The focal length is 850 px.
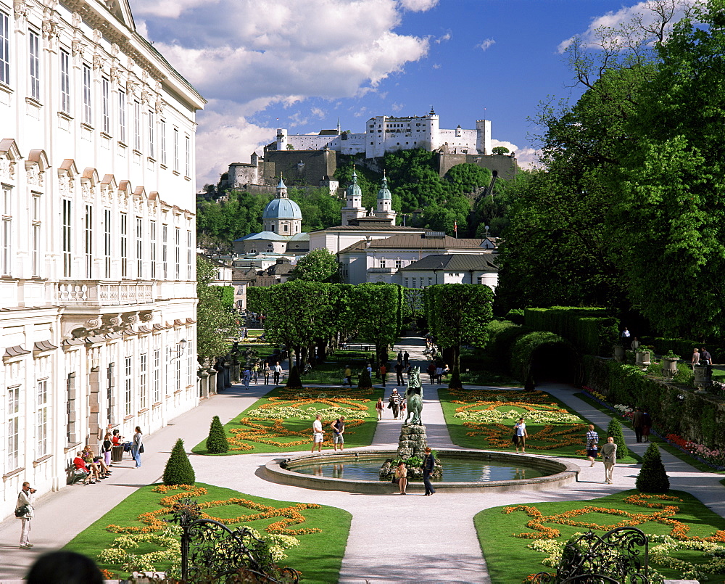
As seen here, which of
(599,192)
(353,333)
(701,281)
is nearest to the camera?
(701,281)

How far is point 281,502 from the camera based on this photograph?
72.9 feet

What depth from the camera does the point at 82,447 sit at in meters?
26.0

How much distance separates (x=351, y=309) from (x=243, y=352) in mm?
14166

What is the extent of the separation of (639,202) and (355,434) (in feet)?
49.5

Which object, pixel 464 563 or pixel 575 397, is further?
pixel 575 397

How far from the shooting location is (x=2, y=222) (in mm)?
19969

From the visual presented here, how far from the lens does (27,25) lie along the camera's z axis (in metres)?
21.4

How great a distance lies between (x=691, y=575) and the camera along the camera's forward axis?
50.9 ft

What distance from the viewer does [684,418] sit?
31.8m

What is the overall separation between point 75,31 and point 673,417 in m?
25.3

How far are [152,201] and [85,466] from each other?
13.6 m

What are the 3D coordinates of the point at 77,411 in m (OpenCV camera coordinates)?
(-8.56, 3.60, 25.64)

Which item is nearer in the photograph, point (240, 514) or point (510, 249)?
point (240, 514)

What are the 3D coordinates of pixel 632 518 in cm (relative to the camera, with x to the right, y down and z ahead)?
(642, 537, 2025)

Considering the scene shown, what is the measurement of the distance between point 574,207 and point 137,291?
109 feet

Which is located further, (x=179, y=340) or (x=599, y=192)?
(x=599, y=192)

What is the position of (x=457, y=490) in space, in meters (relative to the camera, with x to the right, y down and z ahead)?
(2.66, 5.57, 23.97)

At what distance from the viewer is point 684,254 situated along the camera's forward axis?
3375 cm

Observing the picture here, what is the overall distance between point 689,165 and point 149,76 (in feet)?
72.3

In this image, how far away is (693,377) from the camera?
32.9 meters

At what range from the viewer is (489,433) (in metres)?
34.3

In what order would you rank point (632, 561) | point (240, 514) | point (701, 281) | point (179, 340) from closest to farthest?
point (632, 561) < point (240, 514) < point (701, 281) < point (179, 340)
